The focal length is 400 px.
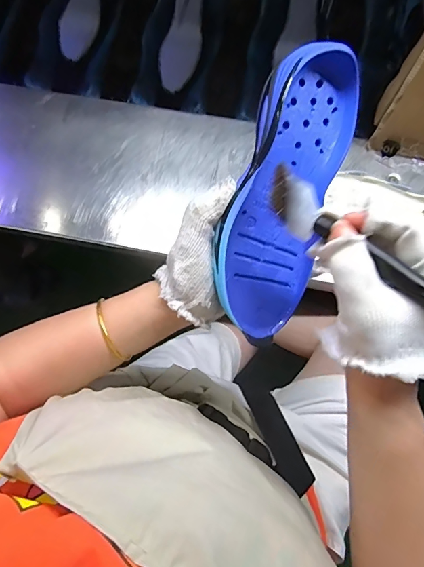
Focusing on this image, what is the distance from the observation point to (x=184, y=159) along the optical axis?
608 millimetres

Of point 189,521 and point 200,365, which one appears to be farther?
point 200,365

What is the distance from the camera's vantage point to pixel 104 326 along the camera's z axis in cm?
34.6

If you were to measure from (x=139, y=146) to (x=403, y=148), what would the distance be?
0.399 m

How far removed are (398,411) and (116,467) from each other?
17.3cm

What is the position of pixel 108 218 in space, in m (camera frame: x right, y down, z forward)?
(-0.156, -0.098, 0.588)

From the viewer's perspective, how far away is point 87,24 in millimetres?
689

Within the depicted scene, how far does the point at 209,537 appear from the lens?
204 mm

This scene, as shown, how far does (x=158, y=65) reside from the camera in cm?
67.1

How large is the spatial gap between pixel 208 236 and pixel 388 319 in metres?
0.147

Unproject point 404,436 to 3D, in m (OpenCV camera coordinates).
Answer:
(0.119, 0.095, 0.254)

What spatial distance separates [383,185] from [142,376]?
0.426 m

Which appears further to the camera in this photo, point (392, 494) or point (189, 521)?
point (392, 494)

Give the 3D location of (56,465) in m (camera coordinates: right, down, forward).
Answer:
(-0.085, 0.099, 0.219)

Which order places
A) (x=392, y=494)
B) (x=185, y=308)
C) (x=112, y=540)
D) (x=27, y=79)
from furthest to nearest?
1. (x=27, y=79)
2. (x=185, y=308)
3. (x=392, y=494)
4. (x=112, y=540)

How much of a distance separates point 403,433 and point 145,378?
11.47 inches

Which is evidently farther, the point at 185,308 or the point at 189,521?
the point at 185,308

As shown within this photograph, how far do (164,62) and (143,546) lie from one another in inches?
27.50

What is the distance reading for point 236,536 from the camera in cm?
21.5

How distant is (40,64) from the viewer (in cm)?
68.8

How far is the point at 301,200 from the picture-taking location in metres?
0.277

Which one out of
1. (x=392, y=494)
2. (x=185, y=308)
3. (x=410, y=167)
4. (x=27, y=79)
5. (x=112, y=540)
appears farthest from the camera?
(x=27, y=79)

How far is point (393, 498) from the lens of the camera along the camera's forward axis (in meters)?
0.265
